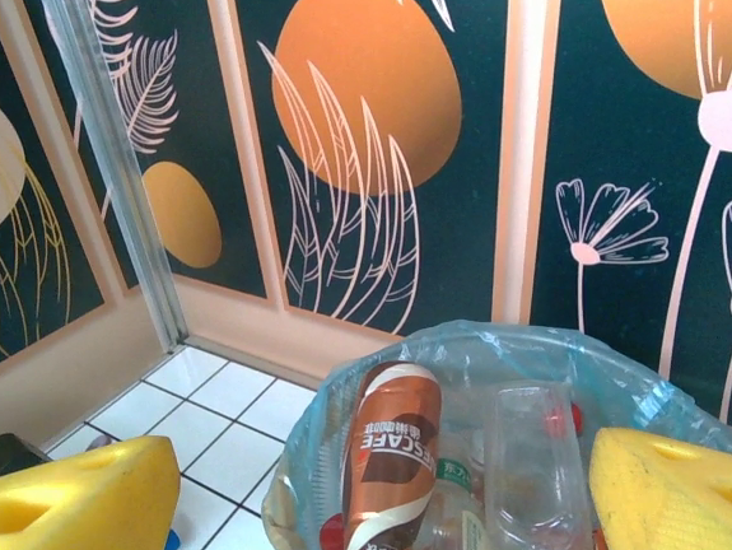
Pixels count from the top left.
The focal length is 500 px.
(1) distance the surface at (x=70, y=117) and the surface at (x=615, y=531)
(in mm)
Solution: 824mm
(2) I'd like the distance from the camera to the surface at (x=253, y=201). (in mm)
Solution: 689mm
(3) Which of the surface at (x=583, y=70) and the surface at (x=253, y=27) is at the front, depth-wise?
Solution: the surface at (x=583, y=70)
(4) distance from camera to the surface at (x=126, y=269)? (in mm)
Solution: 837mm
(5) distance camera the surface at (x=70, y=117)
(in mm)
Solution: 712mm
(6) depth from camera for the surface at (x=615, y=531)
(in mm)
Solution: 84mm
(7) The surface at (x=126, y=269) to the surface at (x=253, y=201), how far? (in mm)
Solution: 300mm
